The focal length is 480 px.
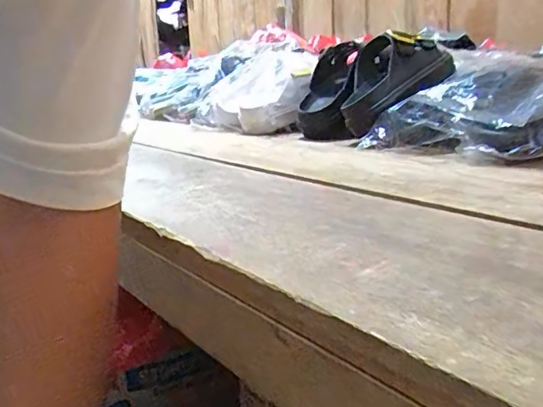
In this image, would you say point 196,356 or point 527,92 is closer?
point 527,92

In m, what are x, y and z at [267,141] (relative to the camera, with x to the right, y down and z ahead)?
(-0.007, -0.100, 0.779)

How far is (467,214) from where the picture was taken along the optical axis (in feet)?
1.166

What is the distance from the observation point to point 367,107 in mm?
659

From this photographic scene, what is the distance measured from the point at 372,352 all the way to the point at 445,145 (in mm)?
442

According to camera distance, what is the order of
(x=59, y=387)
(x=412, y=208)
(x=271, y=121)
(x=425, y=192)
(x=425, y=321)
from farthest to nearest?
1. (x=271, y=121)
2. (x=425, y=192)
3. (x=412, y=208)
4. (x=59, y=387)
5. (x=425, y=321)

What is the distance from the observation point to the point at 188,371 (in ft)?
3.107

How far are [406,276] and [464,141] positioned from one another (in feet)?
1.087

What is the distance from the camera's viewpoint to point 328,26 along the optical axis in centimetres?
205.4

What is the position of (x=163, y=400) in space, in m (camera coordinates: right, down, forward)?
(-0.221, 0.404, 0.989)

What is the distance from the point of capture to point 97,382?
11.20 inches

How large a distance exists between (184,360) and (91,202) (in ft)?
2.530

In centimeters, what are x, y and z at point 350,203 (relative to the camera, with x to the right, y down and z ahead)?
(6.5, 0.0, 39.4)

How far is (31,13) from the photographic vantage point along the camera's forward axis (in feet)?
0.714

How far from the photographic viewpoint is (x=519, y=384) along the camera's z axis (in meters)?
0.171

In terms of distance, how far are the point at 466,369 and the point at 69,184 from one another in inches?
7.83

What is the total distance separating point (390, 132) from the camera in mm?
605

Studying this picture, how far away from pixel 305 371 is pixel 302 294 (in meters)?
0.038

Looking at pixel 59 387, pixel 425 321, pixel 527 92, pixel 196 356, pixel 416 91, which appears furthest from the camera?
pixel 196 356

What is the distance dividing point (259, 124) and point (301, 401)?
601 millimetres

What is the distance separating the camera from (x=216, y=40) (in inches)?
109.77

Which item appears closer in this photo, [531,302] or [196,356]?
[531,302]

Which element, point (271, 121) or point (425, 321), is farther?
point (271, 121)
